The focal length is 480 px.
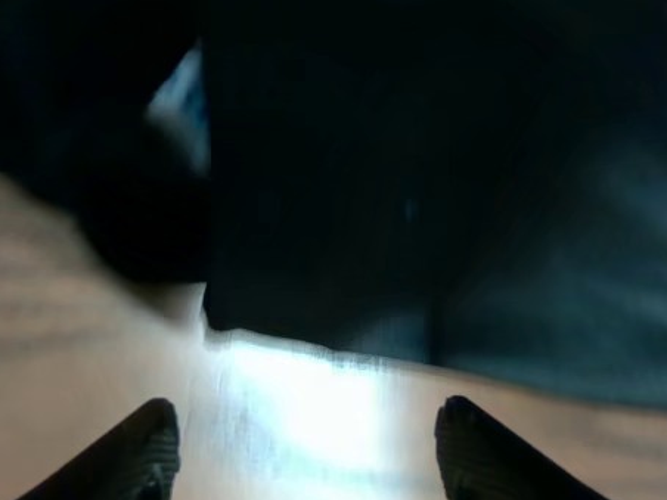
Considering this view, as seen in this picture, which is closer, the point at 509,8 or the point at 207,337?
the point at 509,8

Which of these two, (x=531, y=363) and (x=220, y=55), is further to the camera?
(x=531, y=363)

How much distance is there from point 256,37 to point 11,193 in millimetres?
56

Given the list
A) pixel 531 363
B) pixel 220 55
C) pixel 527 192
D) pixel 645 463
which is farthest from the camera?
pixel 645 463

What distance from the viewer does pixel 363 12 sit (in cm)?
8.4

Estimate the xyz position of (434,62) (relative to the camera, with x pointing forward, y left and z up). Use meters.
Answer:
(0.090, -0.019, 0.035)

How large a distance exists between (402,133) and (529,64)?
27 millimetres

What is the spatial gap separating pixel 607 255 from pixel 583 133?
0.105ft

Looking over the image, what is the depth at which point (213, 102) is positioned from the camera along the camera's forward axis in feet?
0.288

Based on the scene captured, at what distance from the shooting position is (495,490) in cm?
7.0

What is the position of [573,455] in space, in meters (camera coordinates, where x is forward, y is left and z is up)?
(0.148, -0.073, -0.062)

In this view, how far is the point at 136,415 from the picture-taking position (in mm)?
80

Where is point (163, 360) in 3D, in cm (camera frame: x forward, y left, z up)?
(11.3, 4.1, -2.7)

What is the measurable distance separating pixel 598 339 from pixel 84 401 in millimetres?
132

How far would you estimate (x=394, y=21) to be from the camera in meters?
0.085

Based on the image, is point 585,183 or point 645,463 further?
point 645,463

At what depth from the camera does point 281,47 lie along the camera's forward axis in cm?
8.5

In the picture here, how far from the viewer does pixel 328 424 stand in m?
0.129

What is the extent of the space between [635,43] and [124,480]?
0.116 meters

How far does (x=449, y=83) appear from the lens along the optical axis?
0.302ft

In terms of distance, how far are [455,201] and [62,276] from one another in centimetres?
8.6

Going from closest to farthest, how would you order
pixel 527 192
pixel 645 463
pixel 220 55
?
pixel 220 55 < pixel 527 192 < pixel 645 463

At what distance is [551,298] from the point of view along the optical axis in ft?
0.390
